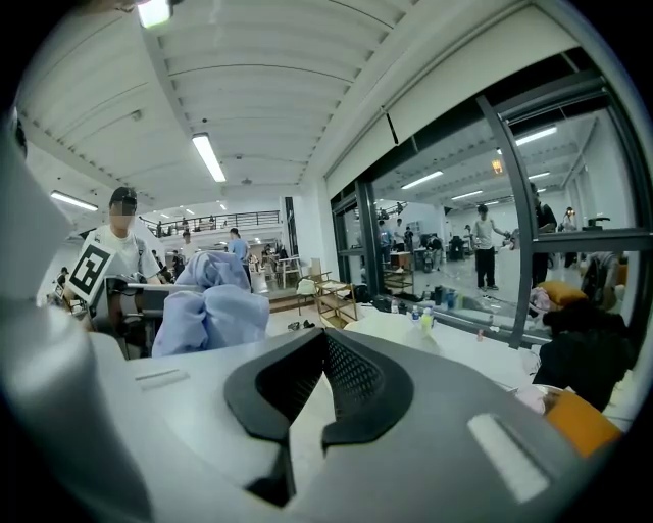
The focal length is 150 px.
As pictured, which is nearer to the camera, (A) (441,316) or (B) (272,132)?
(A) (441,316)

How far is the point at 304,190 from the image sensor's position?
11.228ft

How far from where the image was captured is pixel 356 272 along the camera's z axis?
2943 millimetres

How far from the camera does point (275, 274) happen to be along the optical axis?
13.618ft

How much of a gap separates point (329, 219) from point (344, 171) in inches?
36.33

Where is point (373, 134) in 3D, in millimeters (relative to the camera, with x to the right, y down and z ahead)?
(557, -1389, 1419)

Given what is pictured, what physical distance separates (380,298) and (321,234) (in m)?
1.516

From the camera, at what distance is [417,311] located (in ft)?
3.793

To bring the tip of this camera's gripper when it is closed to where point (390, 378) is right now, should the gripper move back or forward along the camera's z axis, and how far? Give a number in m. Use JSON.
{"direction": "back", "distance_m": 0.048}

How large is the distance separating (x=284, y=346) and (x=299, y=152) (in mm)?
2971

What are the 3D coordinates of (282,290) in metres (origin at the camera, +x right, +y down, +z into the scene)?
(-1.045, 0.817, 3.670)

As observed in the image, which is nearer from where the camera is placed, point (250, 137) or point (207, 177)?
point (250, 137)

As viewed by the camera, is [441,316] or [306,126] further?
[306,126]

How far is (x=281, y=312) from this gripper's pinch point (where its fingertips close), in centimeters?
324.3

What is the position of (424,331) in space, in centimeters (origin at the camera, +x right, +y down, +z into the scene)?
(78.7, 58.0, 101.3)

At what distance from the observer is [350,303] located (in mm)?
1872

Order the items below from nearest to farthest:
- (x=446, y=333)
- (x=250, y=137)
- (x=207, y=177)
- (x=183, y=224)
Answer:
1. (x=446, y=333)
2. (x=250, y=137)
3. (x=207, y=177)
4. (x=183, y=224)

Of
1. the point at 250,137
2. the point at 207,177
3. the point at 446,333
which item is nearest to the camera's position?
the point at 446,333

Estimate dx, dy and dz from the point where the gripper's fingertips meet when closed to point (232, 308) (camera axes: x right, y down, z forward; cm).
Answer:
(-9.2, 0.2, 4.0)

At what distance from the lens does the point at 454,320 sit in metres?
1.038

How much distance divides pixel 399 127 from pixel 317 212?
1960 millimetres

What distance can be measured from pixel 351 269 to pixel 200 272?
9.370ft

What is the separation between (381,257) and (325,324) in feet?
4.192

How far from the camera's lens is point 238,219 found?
4.360m

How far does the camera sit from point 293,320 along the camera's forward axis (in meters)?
2.565

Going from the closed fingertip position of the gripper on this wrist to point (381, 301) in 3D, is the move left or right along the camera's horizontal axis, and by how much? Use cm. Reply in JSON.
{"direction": "right", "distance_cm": 69.3}

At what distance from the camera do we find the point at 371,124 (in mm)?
1375
